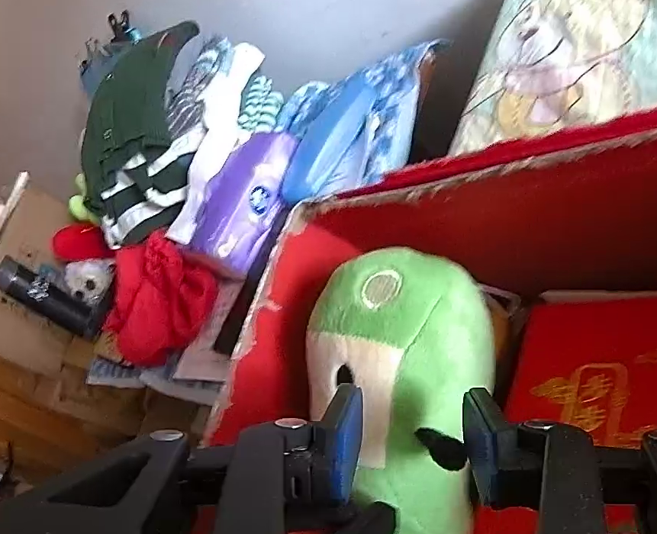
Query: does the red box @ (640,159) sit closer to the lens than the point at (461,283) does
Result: yes
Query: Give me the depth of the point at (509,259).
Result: 8.9 inches
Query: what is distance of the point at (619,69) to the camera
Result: 13.3 inches
